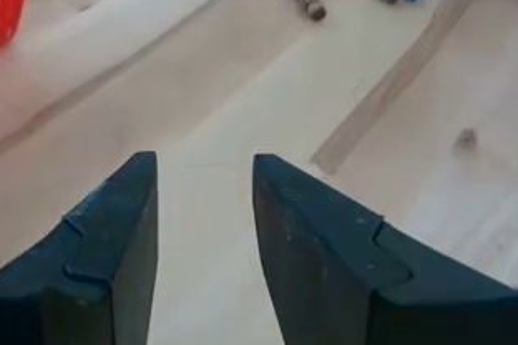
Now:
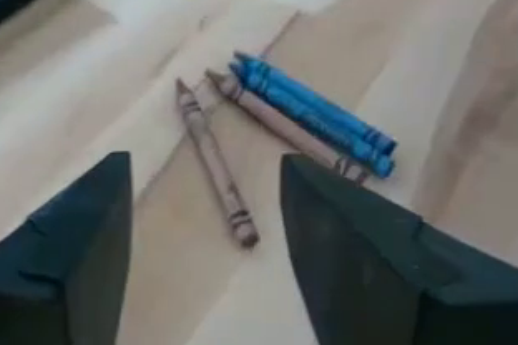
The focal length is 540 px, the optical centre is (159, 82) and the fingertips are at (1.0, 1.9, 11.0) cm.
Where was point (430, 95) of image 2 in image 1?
out of view
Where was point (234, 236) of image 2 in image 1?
[306, 11]
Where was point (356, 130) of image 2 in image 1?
out of view
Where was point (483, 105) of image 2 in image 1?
out of view
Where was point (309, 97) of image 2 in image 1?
out of view
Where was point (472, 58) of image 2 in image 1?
out of view
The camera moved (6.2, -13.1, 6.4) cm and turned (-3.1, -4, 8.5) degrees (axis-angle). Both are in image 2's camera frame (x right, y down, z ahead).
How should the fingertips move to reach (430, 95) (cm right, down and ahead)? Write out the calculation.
Match in image 1: out of view, so can't triangulate
Estimated depth ≈ 26.8 cm
Right of the camera ≈ 13.6 cm
Down from the camera ≈ 0.6 cm
Offset = (right, down, depth) - fingertips = (13.6, 0.6, 26.8) - (1.0, 1.9, 11.0) = (12.6, -1.3, 15.8) cm
Between the fingers? no
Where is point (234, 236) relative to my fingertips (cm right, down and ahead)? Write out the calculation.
Match in image 1: (306, 11)
Lens distortion: small
With the camera's turn undone = (306, 11) rotated by (3.1, 4, -8.5) degrees = (334, -45)
Parallax in y = -45 - 236 = -281 px
Pixels from centre = -45 - 82 = -127 px
Depth = (focal length × move down - pixels from centre × move ahead) / parallax = (540 × (-13.1) - (-127) × 6.4) / (-281) = (-7074 - (-812.8)) / (-281) = -6261.2 / (-281) = 22.3 cm
Right of the camera = (x - centre x) × depth / focal length = (234 - 159) × 22.3 / 540 = 3.1 cm
Down from the camera = (y - centre y) × depth / focal length = (236 - 82) × 22.3 / 540 = 6.4 cm
Offset = (right, down, depth) - fingertips = (3.1, 6.4, 22.3) - (1.0, 1.9, 11.0) = (2.1, 4.5, 11.3) cm
Between the fingers? no
